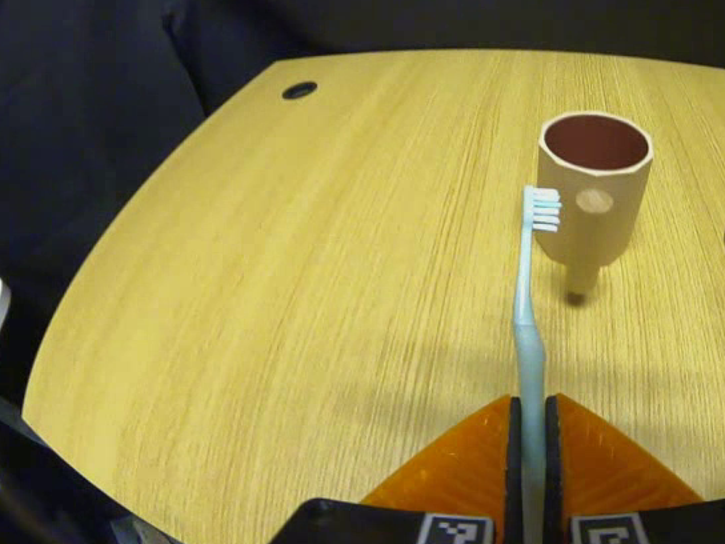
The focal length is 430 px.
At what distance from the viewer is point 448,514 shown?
0.273 feet

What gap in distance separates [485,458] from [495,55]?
0.585 m

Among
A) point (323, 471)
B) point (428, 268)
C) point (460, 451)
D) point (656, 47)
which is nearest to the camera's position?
point (460, 451)

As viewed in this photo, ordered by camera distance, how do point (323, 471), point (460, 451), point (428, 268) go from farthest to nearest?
point (428, 268)
point (323, 471)
point (460, 451)

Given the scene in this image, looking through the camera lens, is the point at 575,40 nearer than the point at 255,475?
No

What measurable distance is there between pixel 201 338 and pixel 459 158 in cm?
29.1

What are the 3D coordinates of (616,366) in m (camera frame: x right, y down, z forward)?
(0.147, 0.069, 0.219)

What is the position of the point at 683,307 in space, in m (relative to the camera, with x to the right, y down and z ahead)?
(0.209, 0.033, 0.225)

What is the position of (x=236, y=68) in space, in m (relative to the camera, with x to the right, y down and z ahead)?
(-0.276, -0.402, 0.703)

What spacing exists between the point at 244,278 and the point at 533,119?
13.08 inches

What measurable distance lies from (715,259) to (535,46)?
0.444m

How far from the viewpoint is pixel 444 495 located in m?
0.092

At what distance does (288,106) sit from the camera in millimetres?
539

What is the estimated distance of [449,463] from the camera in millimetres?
108

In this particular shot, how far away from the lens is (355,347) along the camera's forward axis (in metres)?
0.283

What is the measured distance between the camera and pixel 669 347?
0.212 m

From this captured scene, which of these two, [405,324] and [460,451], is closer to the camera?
[460,451]

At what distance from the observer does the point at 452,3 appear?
484 mm

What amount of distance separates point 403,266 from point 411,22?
461mm

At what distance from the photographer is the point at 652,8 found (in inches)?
14.24

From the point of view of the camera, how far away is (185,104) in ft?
2.377

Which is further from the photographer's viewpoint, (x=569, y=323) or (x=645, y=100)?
(x=645, y=100)
